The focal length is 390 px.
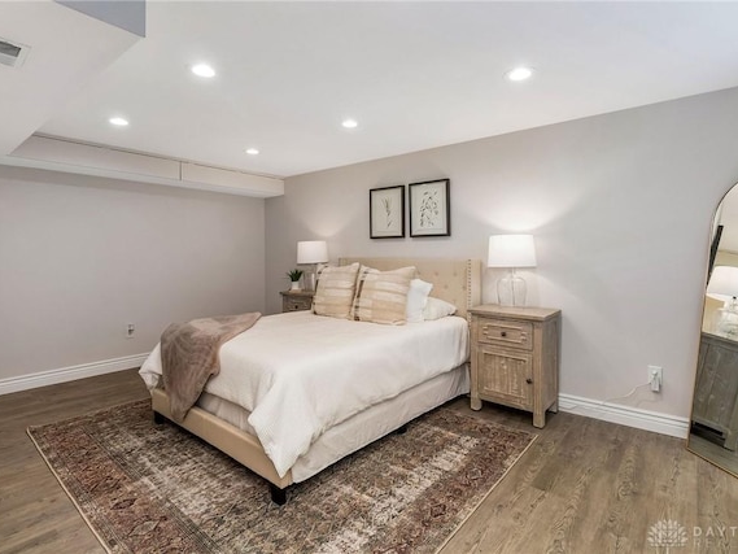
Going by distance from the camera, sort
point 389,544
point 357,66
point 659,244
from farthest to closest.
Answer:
point 659,244 > point 357,66 > point 389,544

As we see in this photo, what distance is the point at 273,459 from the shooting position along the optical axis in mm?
1872

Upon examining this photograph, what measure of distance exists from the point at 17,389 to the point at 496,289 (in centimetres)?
446

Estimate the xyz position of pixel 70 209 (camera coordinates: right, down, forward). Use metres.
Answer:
(-2.96, -0.67, 3.97)

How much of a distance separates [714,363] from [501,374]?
1.28 metres

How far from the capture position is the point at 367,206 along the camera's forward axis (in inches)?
172

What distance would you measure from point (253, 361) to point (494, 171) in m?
2.52

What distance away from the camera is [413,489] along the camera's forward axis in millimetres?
2056

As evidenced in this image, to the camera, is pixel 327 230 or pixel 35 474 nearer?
pixel 35 474

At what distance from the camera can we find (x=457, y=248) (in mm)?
3656

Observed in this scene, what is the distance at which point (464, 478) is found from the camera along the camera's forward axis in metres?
2.16

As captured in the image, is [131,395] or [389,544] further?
[131,395]

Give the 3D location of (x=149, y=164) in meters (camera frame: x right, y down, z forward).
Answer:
(-2.21, -1.14, 4.03)

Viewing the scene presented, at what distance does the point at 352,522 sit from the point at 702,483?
6.17 ft

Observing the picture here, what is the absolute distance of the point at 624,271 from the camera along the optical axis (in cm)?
276

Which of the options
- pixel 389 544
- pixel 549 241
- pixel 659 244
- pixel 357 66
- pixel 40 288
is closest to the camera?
pixel 389 544

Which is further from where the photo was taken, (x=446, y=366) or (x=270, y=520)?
(x=446, y=366)

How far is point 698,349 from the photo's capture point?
2.48m

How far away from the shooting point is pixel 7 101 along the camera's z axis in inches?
78.6

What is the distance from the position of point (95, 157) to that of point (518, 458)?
14.0 ft

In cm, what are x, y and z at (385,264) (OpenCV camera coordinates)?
(18, -13, 407)

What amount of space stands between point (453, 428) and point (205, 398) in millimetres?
1683

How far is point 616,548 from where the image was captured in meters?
1.63
